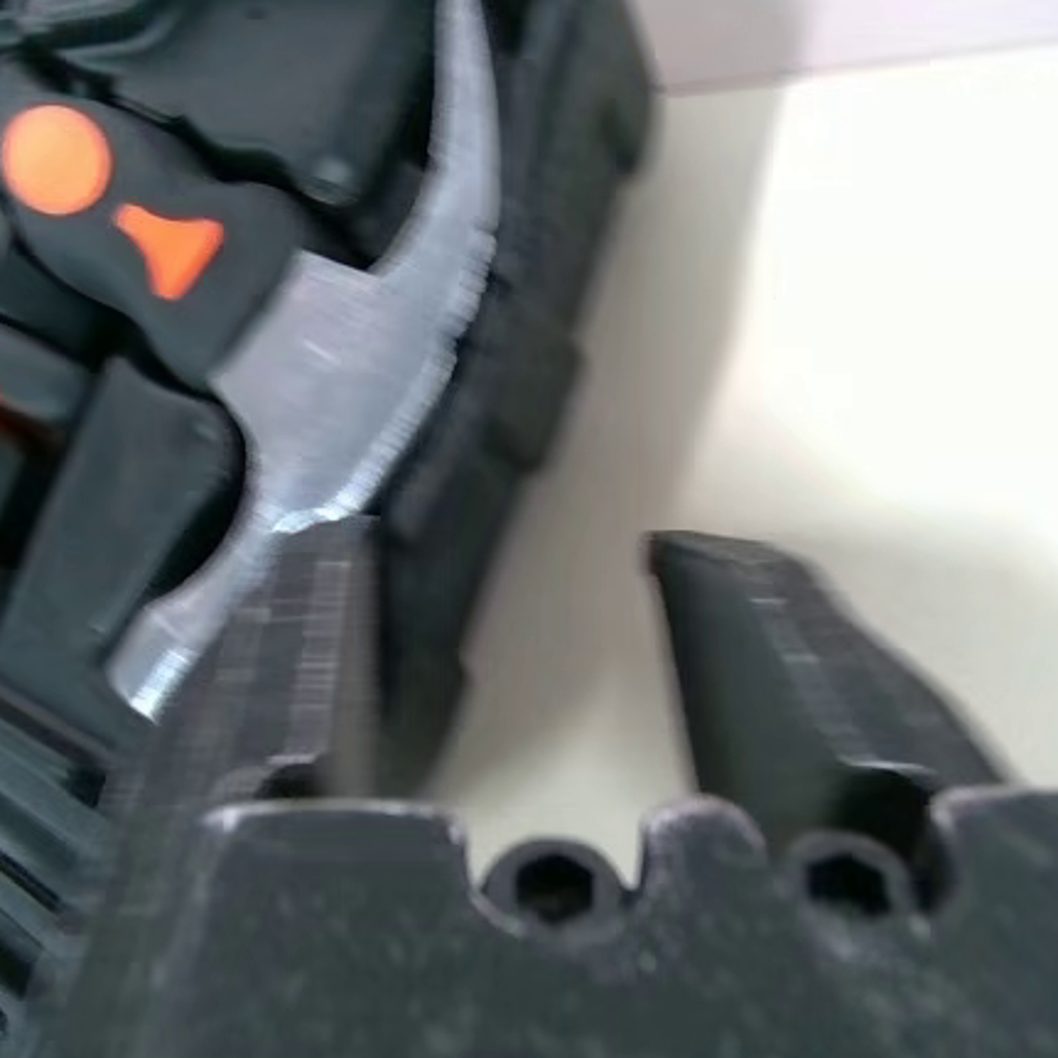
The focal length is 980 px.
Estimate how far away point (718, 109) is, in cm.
14.1
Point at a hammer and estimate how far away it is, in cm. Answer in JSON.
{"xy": [337, 384], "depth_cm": 12.7}
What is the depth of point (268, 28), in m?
0.16
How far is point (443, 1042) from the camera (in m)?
0.05
